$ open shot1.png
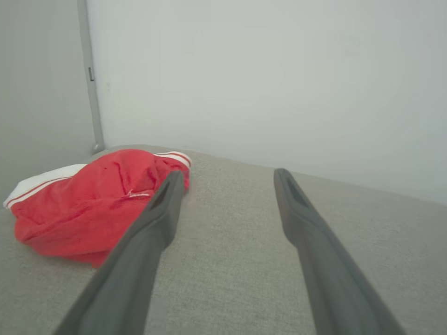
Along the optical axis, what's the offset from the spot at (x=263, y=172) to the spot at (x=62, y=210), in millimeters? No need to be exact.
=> -195 mm
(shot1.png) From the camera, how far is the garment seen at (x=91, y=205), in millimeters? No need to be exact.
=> 222 mm
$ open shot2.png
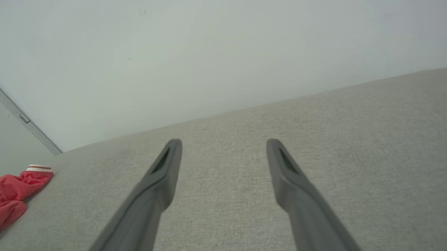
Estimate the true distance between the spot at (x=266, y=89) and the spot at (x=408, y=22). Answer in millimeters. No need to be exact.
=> 345 mm
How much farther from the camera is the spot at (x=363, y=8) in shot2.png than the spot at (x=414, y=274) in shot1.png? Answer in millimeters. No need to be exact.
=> 213 mm
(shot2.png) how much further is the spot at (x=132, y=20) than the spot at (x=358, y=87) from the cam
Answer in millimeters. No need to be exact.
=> 156 mm
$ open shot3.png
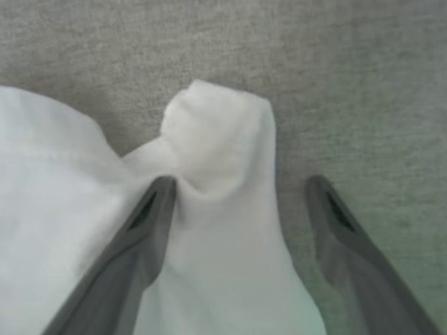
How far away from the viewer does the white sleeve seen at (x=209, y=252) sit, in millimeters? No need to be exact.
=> 107 mm
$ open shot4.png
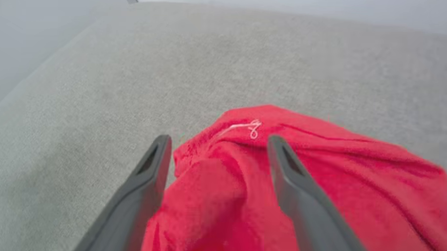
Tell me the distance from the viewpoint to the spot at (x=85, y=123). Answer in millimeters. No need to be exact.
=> 311 mm
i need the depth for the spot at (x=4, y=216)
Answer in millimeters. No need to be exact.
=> 271 mm
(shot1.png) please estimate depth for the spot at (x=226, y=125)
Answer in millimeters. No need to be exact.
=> 643 mm
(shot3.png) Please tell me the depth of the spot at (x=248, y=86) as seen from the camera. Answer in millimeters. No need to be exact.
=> 105 mm
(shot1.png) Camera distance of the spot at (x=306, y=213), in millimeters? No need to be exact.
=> 76 mm
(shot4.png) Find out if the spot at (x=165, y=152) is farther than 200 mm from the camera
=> no
